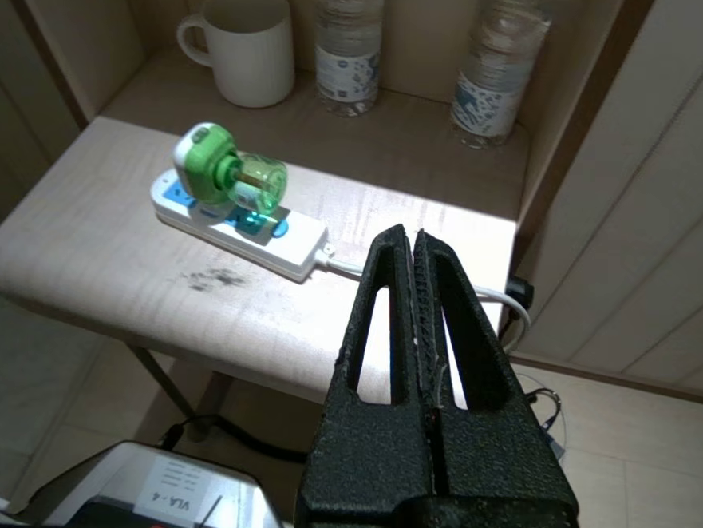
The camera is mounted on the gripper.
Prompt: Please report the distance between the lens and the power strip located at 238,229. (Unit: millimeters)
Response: 452

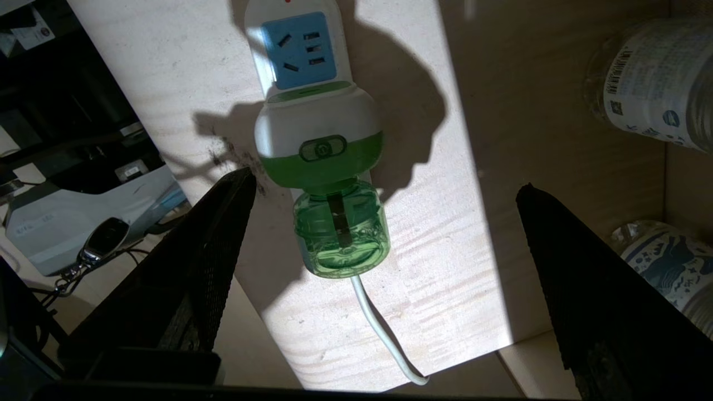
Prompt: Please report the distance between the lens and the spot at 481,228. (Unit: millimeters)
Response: 288

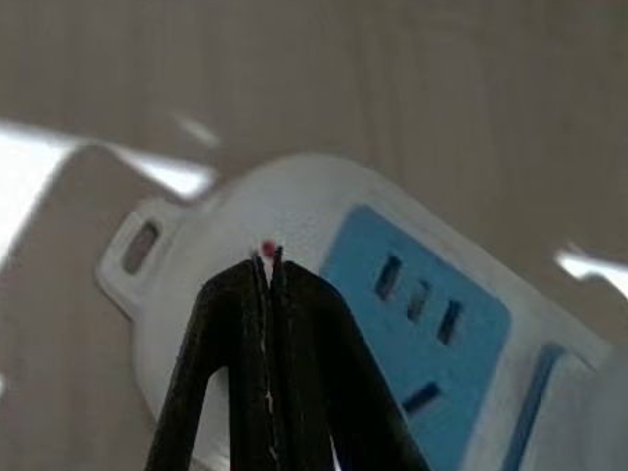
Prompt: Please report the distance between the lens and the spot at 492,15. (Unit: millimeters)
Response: 237

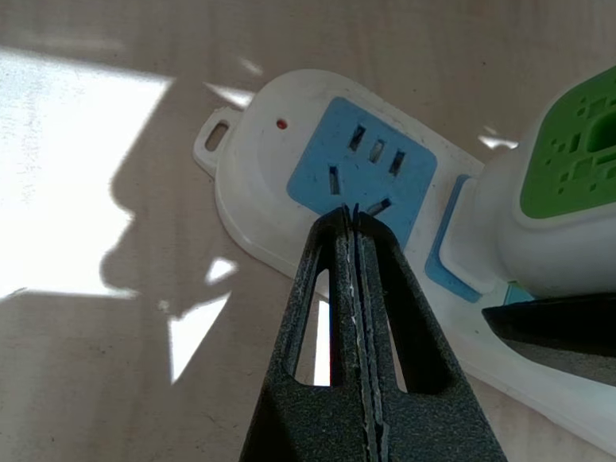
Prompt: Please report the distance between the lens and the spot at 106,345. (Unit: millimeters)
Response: 144

